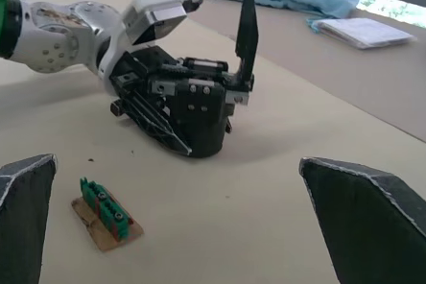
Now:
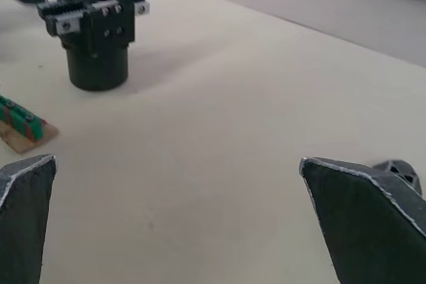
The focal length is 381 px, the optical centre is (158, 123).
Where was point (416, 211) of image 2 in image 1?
on the gripper
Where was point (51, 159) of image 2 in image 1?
on the gripper
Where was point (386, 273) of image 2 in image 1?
on the gripper
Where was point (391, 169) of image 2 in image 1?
out of view
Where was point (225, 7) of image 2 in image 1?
[332, 104]
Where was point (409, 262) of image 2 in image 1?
on the gripper
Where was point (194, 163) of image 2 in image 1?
out of view
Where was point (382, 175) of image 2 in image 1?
on the gripper
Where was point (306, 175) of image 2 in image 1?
on the gripper
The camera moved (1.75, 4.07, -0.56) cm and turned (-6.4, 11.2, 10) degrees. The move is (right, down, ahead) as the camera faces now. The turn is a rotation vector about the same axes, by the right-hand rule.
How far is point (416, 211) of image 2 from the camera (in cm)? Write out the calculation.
Same point in image 1: it moves with the camera, so can't triangulate
Estimated depth ≈ 6.7 cm
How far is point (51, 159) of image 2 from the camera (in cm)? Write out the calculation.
Same point in image 1: it moves with the camera, so can't triangulate
Estimated depth ≈ 10.3 cm
